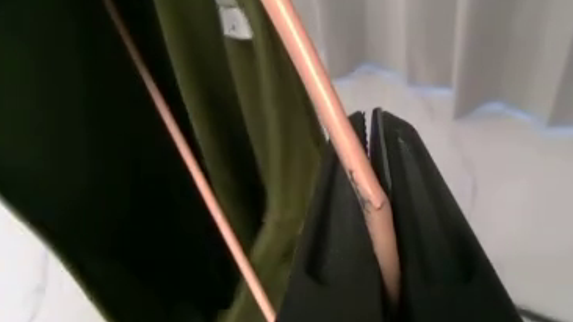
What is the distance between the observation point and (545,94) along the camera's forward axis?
50.11 inches

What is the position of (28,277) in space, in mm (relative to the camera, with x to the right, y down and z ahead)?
(-648, 292, 1332)

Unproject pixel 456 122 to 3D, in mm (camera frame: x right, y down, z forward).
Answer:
(485, -111, 1417)

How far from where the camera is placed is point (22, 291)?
1.309 meters

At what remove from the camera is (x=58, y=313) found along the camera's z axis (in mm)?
1261

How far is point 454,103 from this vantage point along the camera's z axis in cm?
138.4

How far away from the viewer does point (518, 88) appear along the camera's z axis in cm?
133.2

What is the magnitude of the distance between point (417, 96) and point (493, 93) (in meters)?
0.225

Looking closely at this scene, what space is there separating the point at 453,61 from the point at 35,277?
1247mm

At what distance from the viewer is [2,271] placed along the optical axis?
53.17 inches

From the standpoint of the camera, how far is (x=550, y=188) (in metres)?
1.242

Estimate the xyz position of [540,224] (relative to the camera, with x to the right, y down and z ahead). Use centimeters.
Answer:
(61.6, 15.4, 119.0)

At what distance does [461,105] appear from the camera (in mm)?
1389

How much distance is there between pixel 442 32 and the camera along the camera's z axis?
1.334 metres
